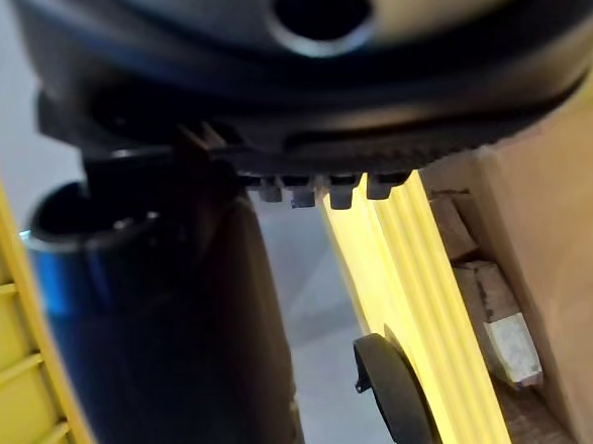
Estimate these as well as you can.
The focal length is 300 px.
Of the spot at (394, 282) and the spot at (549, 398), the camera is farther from the spot at (549, 398).
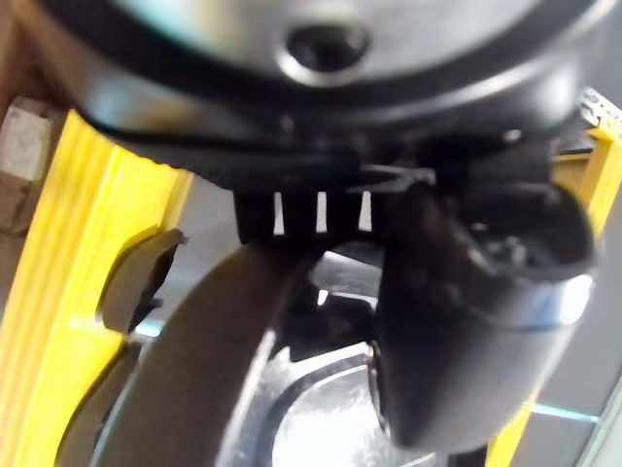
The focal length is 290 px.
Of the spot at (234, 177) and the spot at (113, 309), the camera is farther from the spot at (113, 309).
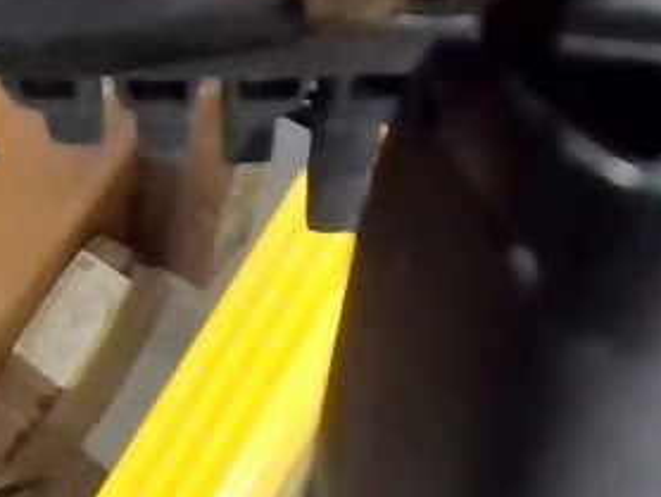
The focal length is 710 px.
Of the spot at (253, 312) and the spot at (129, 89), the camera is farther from the spot at (253, 312).
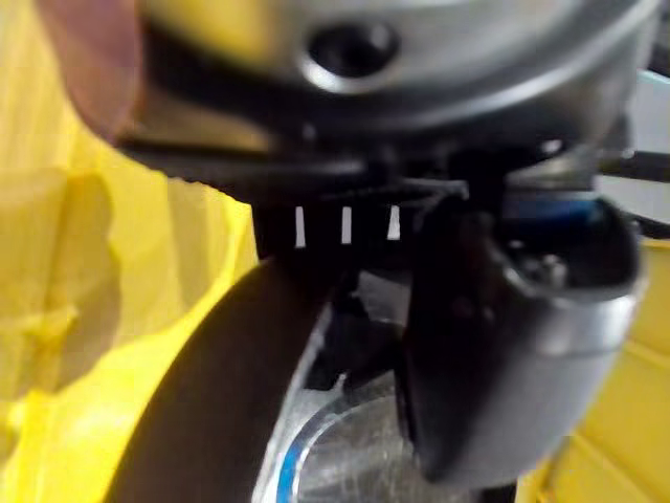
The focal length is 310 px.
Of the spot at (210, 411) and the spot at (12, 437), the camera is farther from the spot at (12, 437).
